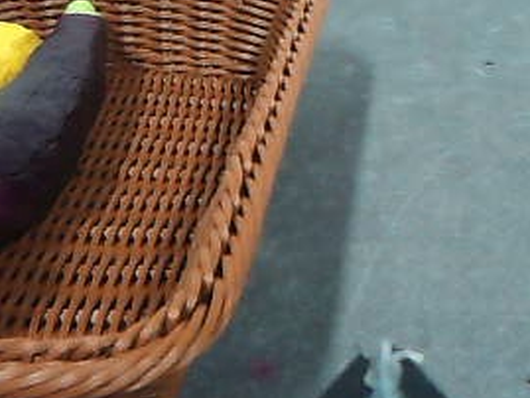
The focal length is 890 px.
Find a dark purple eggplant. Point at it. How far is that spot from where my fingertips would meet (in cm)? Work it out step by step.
Where the fingertips would meet: at (391, 373), depth ≈ 13.4 cm
Dark purple eggplant: at (14, 154), depth ≈ 30.9 cm
Forward = object depth - fingertip depth = 30.9 - 13.4 = 17.5 cm
Right of the fingertips ≈ -13.1 cm
Down from the fingertips ≈ -4.2 cm
Straight-line distance = sqrt(forward^2 + right^2 + down^2) = sqrt(17.5^2 + (-13.1)^2 + (-4.2)^2) = 22.3 cm
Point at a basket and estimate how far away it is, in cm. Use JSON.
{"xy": [111, 294], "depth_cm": 30.6}
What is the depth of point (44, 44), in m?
0.393
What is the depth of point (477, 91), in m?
0.468
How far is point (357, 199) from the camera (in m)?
0.380
